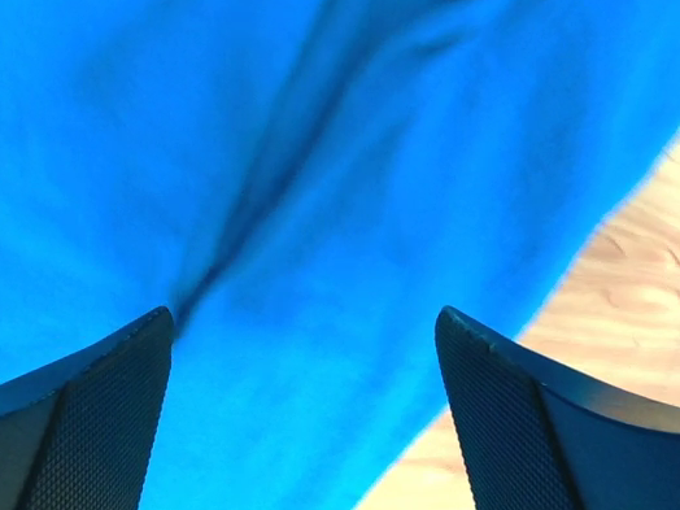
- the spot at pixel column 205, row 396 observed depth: 17.7 cm
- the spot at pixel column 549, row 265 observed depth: 19.2 cm
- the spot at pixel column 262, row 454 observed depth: 20.1 cm
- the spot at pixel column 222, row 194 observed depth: 14.1 cm
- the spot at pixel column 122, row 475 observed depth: 10.6 cm
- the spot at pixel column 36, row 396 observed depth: 8.0 cm
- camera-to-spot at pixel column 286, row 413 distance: 19.2 cm
